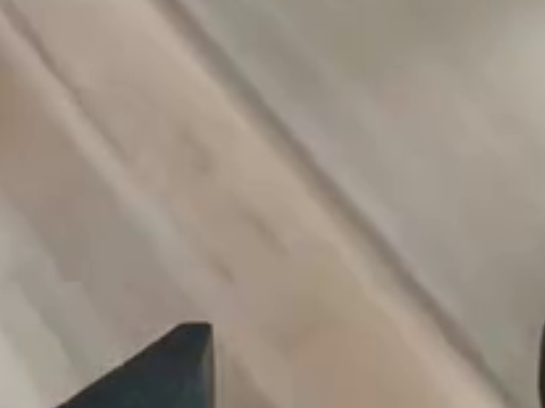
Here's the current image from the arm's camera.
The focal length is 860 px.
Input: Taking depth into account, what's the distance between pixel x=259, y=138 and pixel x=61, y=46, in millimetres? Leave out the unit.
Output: 87
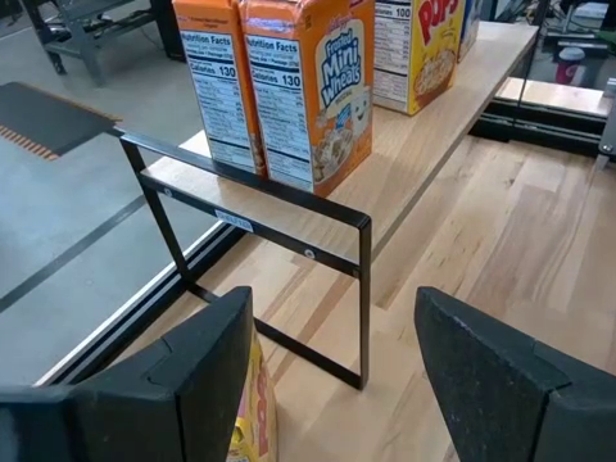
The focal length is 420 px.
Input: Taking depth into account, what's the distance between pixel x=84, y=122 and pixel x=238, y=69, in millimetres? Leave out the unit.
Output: 2874
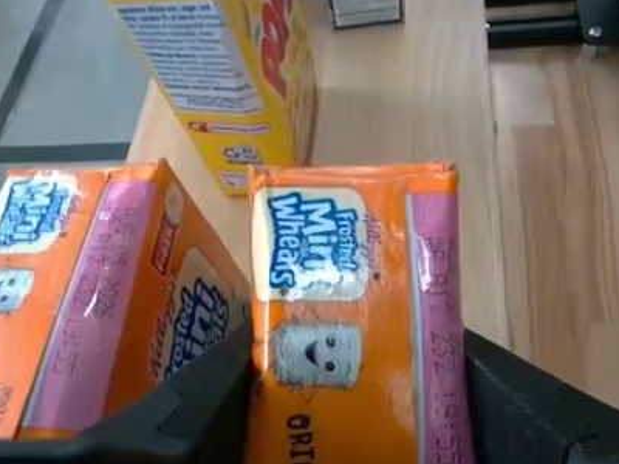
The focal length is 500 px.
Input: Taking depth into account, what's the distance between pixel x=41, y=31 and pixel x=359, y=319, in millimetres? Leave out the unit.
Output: 2450
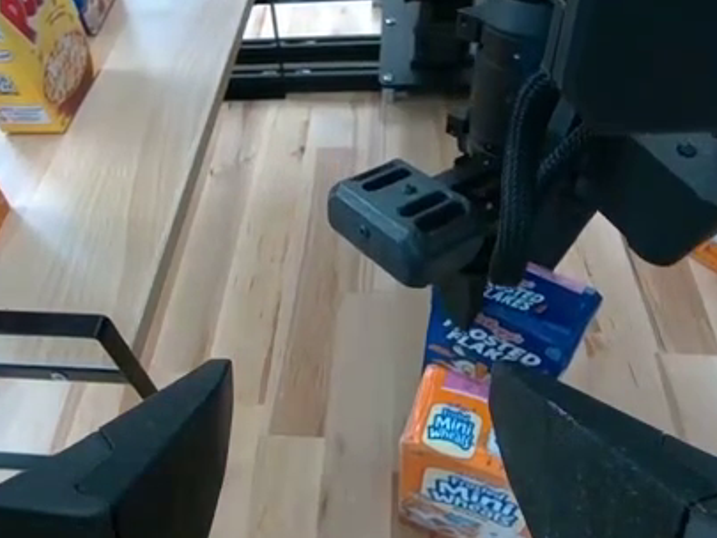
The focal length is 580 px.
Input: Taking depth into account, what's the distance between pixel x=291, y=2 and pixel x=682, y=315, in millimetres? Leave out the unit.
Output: 572
